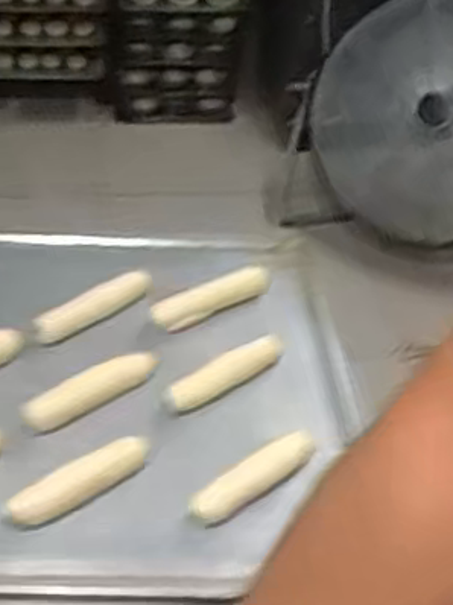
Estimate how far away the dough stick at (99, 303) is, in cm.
68.6
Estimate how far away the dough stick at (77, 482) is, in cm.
56.2
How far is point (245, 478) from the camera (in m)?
0.56
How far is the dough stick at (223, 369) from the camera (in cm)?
63.2
